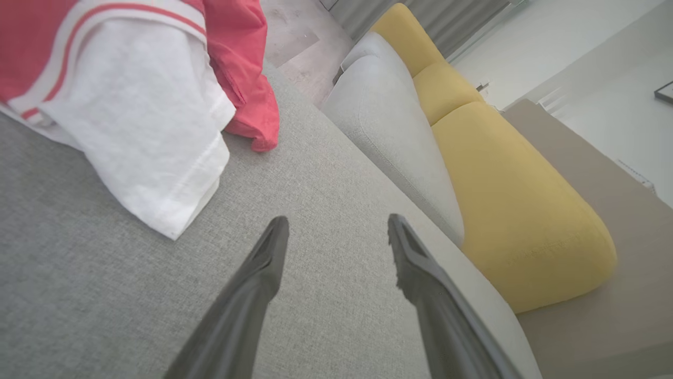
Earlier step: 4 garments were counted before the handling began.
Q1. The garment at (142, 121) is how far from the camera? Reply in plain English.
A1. Maybe 5.3 in.

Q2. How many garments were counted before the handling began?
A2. 4 garments were counted before the handling began.

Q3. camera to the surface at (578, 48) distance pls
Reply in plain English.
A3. Close to 61.9 in.

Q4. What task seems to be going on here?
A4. A gripper seems to be handling clothes or cloths lying on a sofa.

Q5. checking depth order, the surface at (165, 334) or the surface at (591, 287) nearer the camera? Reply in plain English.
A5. Pretty sure it's the surface at (165, 334).

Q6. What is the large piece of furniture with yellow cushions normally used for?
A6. Sitting or lounging on

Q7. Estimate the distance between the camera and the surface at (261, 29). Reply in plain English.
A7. About 8.6 in.

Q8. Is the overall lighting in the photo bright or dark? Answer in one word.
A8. Bright

